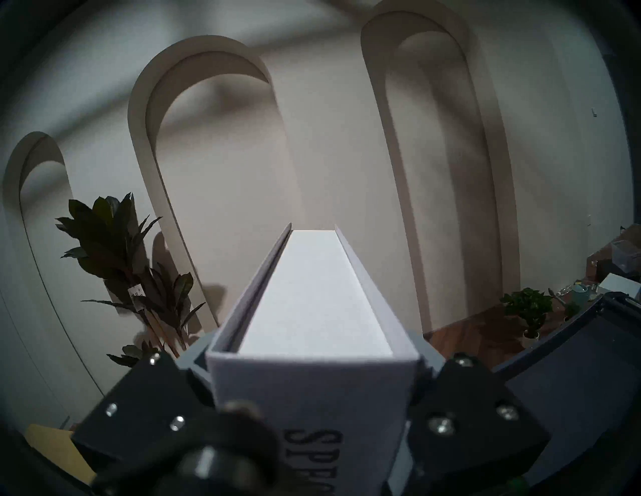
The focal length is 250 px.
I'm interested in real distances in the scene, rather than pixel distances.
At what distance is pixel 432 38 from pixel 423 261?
4.872 feet

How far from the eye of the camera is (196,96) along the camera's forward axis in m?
1.292

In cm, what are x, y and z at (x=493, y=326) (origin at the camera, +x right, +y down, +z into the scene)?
(127.6, 57.0, 158.0)

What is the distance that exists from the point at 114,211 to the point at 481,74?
89.93 inches

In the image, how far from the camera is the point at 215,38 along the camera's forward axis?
1.104 meters

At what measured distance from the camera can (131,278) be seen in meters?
1.155

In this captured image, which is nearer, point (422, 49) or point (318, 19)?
point (318, 19)

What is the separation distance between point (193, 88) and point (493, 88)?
1803mm

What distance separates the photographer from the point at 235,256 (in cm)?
151.7

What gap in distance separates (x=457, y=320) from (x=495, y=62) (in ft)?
5.877

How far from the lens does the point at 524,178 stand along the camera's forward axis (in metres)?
1.361

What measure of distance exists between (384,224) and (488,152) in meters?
0.951

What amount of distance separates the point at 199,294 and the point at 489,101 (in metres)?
2.205

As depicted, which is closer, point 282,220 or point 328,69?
point 328,69

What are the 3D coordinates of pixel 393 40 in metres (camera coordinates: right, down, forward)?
(0.484, -1.282, 1.322)

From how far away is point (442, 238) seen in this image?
5.256 feet

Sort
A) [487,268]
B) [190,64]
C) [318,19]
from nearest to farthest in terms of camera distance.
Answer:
[318,19], [190,64], [487,268]

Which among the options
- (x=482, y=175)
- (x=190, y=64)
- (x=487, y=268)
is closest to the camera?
(x=190, y=64)

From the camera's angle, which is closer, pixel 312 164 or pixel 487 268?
pixel 312 164

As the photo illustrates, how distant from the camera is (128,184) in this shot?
3.870ft

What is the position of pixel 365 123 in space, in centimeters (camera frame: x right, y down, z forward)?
(26.4, -64.5, 123.6)

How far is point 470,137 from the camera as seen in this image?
148.0 centimetres

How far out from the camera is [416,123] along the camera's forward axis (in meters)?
1.438
